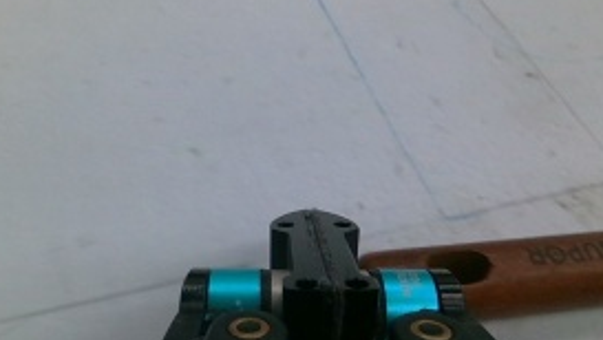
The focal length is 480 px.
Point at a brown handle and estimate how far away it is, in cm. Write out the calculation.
Pixel: (540, 274)
Edges: (545, 236), (551, 309)
Size in the image = sqrt((551 - 545)**2 + (309 - 236)**2) = 73 px
Physical size ~ 1.7 cm
Distance = focal length * physical size / size in the image = 480 * 1.7 / 73 = 11.2 cm
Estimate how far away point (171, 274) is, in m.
0.121
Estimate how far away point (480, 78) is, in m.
0.167
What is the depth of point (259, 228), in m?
0.129
